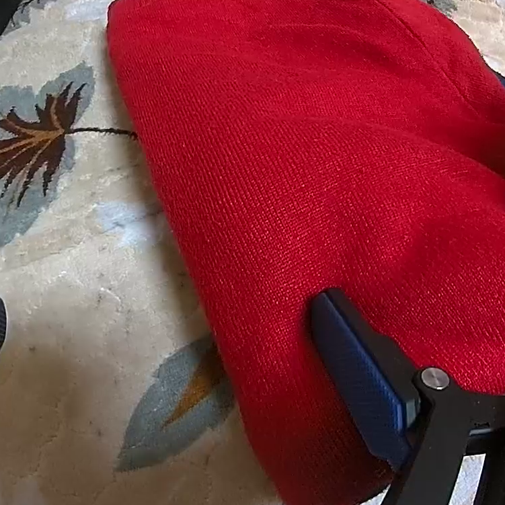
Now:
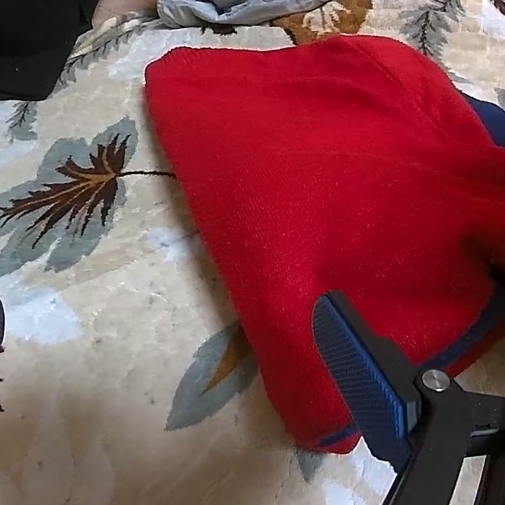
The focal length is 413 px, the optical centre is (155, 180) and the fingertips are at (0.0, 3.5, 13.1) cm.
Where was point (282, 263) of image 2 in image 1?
[268, 257]
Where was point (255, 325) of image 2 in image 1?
[232, 338]
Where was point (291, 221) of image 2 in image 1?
[281, 203]
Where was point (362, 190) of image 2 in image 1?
[372, 169]
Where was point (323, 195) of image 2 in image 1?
[321, 171]
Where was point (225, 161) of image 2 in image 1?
[200, 120]
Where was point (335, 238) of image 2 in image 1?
[336, 227]
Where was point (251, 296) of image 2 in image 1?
[228, 299]
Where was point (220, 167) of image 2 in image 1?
[194, 128]
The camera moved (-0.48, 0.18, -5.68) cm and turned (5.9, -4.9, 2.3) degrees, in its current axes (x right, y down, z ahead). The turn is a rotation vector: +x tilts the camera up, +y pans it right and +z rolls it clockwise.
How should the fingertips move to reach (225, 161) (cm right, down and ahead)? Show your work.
In image 1: (200, 120)
Lens distortion: small
Without the rotation = (200, 120) rotated by (-5.9, 4.9, -2.3) degrees = (234, 160)
Parallax in x = 234 - 225 = 9 px, too small to triangulate
Depth by eye: about 21.8 cm
Right of the camera = (x - centre x) * depth / focal length = (225 - 155) * 21.8 / 413 = 3.7 cm
Down from the camera = (y - centre y) * depth / focal length = (161 - 180) * 21.8 / 413 = -1.0 cm
Offset = (right, down, depth) - fingertips = (3.7, -1.0, 21.8) - (0.0, 3.5, 13.1) = (3.7, -4.5, 8.7) cm
Would closing now pinch that exact spot? no
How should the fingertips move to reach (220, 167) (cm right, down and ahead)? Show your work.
In image 1: (194, 128)
Lens distortion: small
Without the rotation = (194, 128) rotated by (-5.9, 4.9, -2.3) degrees = (228, 168)
Parallax in x = 228 - 220 = 8 px, too small to triangulate
Depth by eye: about 21.8 cm
Right of the camera = (x - centre x) * depth / focal length = (220 - 155) * 21.8 / 413 = 3.4 cm
Down from the camera = (y - centre y) * depth / focal length = (167 - 180) * 21.8 / 413 = -0.7 cm
Offset = (right, down, depth) - fingertips = (3.4, -0.7, 21.8) - (0.0, 3.5, 13.1) = (3.4, -4.2, 8.7) cm
Would closing now pinch that exact spot? no
